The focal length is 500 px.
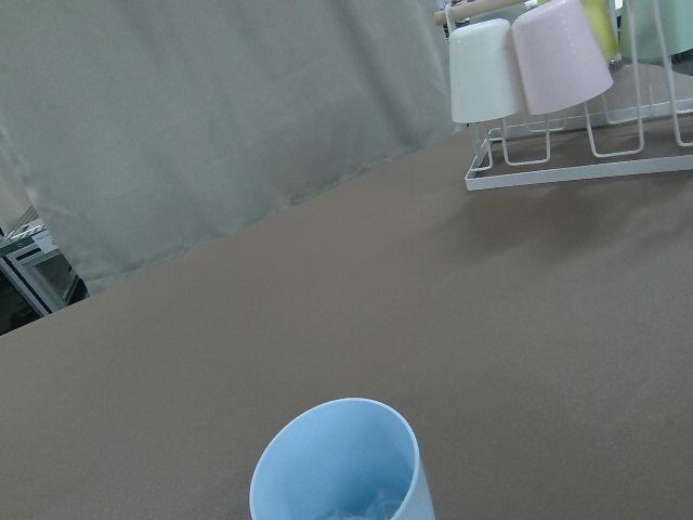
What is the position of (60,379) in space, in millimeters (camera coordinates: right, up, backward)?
(-295, -120, -518)

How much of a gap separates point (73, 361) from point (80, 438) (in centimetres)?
14.0

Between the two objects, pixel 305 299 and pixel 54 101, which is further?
pixel 54 101

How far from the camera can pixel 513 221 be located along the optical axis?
0.476 metres

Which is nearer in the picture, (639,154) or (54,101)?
(639,154)

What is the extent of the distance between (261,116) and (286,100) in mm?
69

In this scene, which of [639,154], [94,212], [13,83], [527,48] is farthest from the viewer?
[94,212]

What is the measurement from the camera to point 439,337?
380mm

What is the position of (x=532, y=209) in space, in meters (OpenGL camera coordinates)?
(0.177, 0.051, -0.481)

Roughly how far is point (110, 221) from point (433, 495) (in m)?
1.113

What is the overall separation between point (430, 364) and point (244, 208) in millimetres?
960

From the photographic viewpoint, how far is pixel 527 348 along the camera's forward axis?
341 mm

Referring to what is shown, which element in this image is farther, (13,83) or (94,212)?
(94,212)

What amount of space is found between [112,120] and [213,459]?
969 mm

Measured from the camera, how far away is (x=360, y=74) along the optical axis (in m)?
1.184

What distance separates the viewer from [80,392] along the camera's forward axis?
48.5 cm

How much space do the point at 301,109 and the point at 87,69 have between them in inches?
18.11

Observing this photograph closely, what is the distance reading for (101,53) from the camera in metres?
1.048

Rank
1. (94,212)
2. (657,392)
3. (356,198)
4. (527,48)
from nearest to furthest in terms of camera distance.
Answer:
(657,392), (527,48), (356,198), (94,212)

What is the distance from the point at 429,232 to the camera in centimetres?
51.1

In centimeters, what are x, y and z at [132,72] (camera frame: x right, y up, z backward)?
(-45.9, 40.8, -107.6)

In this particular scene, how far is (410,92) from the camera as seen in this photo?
48.19 inches

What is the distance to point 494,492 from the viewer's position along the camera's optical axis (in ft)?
0.875
